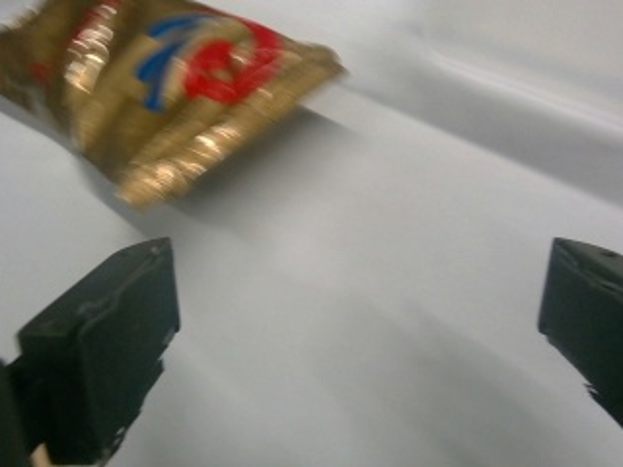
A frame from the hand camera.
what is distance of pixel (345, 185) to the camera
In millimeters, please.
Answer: 167 mm
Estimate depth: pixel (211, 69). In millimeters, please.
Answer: 149 mm
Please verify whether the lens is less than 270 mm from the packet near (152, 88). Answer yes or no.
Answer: yes
